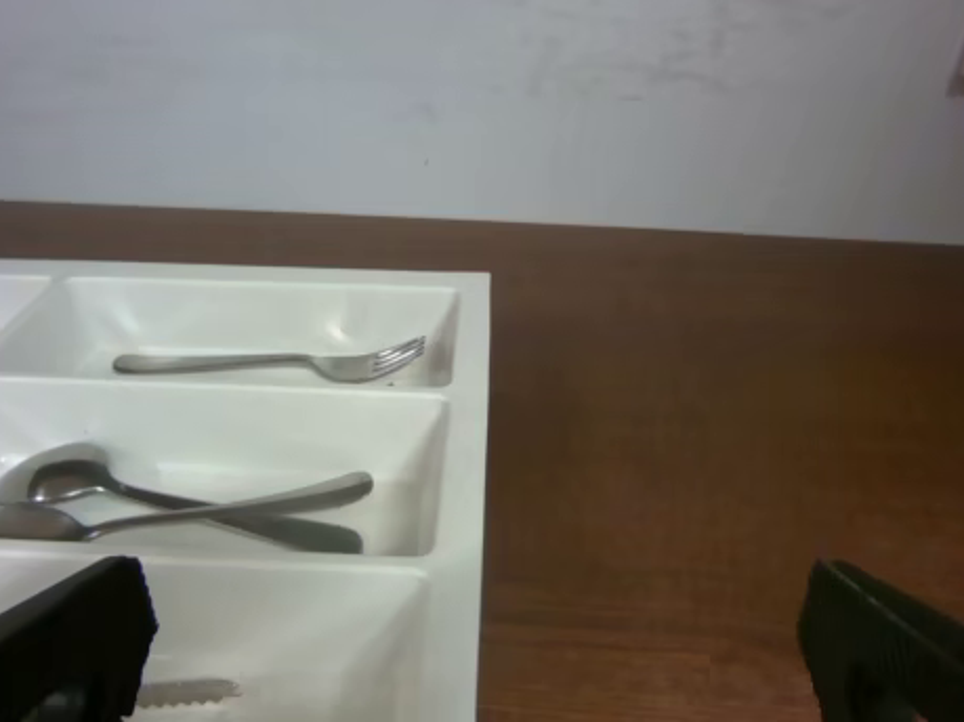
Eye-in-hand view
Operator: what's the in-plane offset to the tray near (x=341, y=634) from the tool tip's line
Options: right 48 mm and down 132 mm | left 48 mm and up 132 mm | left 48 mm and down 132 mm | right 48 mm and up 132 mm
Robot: left 48 mm and down 132 mm
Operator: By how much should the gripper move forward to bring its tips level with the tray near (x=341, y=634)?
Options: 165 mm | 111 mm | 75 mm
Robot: 111 mm
